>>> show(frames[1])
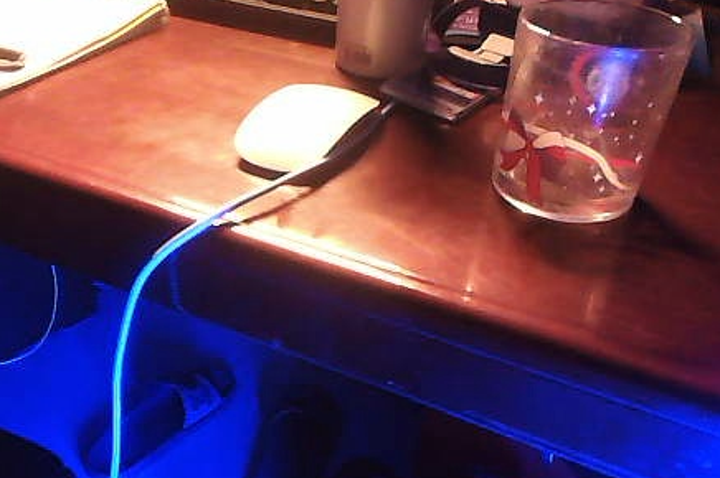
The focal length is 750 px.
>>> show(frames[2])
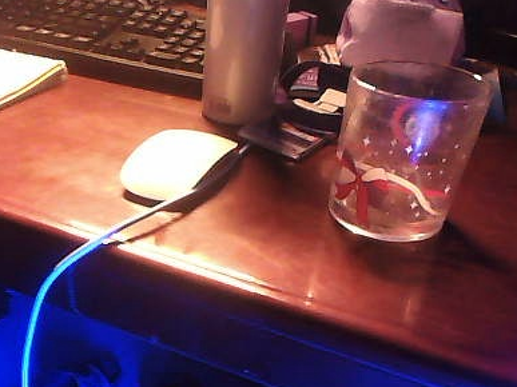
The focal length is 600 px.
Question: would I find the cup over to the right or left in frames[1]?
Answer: right

